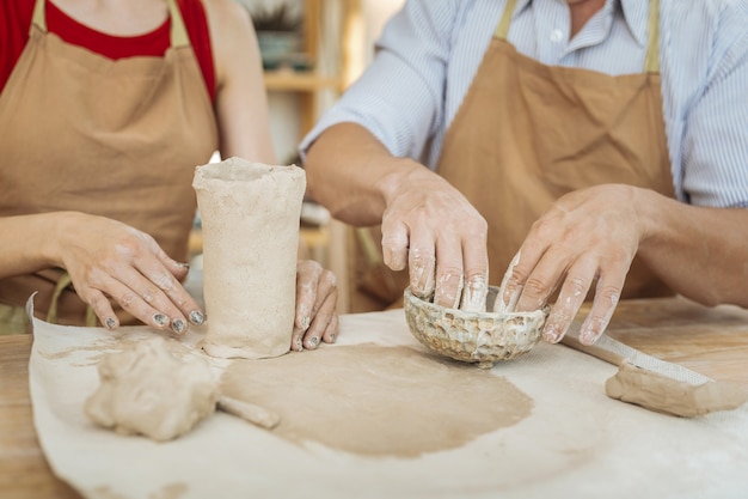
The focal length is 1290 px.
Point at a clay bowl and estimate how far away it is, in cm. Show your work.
Pixel: (473, 330)
Endpoints: (408, 322), (539, 338)
Size in the image = √((539 - 408)² + (338 - 322)²) = 132 px
Actual size ≈ 14.0 cm
Depth = focal length × actual size / size in the image = 1290 × 14.0 / 132 = 136.8 cm
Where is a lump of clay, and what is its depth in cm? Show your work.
Pixel: (153, 390)
Endpoints: (86, 401), (216, 383)
Size in the image = √((216 - 86)² + (401 - 383)²) = 131 px
Actual size ≈ 12.1 cm
Depth = focal length × actual size / size in the image = 1290 × 12.1 / 131 = 119.2 cm
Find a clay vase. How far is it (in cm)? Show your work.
Pixel: (250, 256)
Endpoints: (250, 163), (250, 357)
Size in the image = 357 - 163 = 194 px
Actual size ≈ 20.5 cm
Depth = focal length × actual size / size in the image = 1290 × 20.5 / 194 = 136.3 cm
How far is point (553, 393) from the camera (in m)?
1.330
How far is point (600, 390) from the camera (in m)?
1.343
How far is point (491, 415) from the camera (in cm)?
125.9
